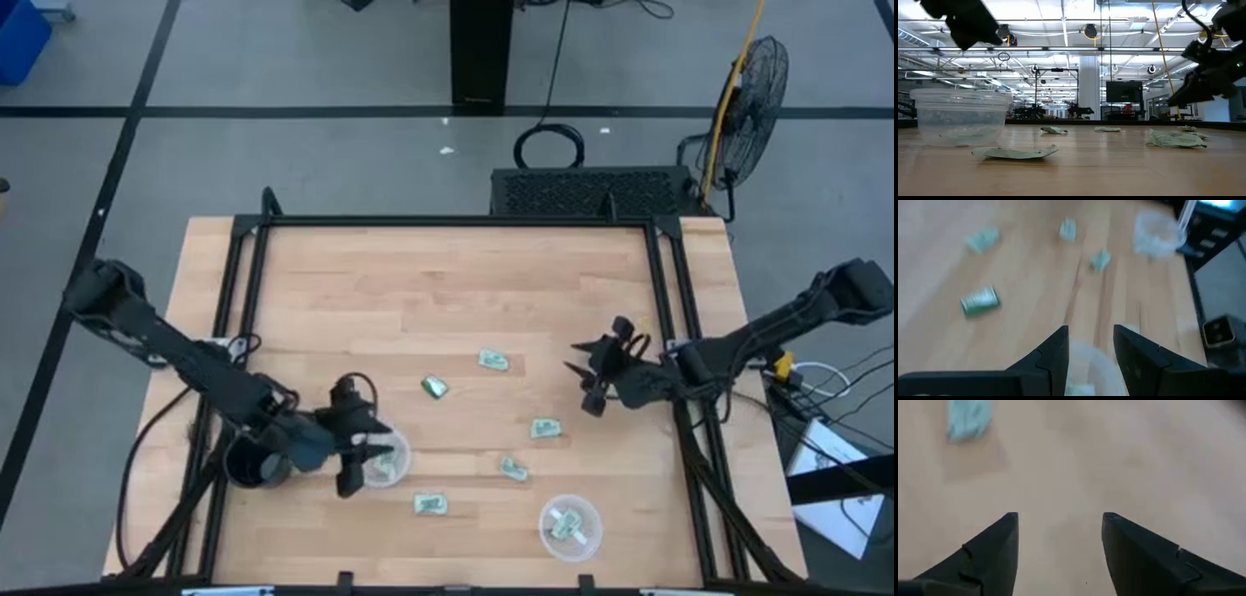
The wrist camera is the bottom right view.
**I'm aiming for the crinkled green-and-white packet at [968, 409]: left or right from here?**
Left.

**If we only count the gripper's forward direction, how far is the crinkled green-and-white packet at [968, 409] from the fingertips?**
13.5cm.

